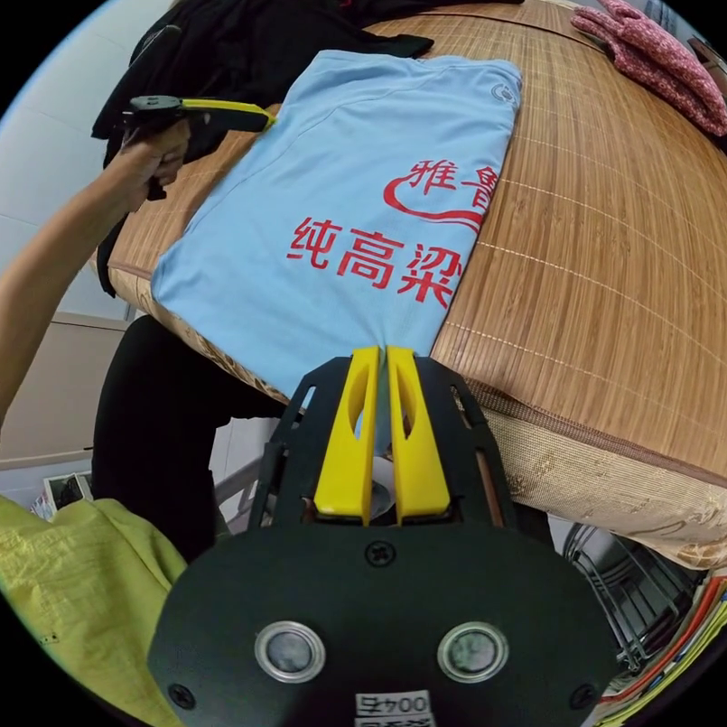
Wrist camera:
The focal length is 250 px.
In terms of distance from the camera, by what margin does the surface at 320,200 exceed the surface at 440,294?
4.4 centimetres
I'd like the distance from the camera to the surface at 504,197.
20.1 centimetres
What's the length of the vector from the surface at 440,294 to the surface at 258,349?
20.0 centimetres
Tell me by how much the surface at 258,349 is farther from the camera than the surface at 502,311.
7.1 centimetres
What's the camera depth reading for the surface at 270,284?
26.0 centimetres
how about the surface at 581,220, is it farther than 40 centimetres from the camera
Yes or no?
no
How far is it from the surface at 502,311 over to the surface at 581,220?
14.2 centimetres
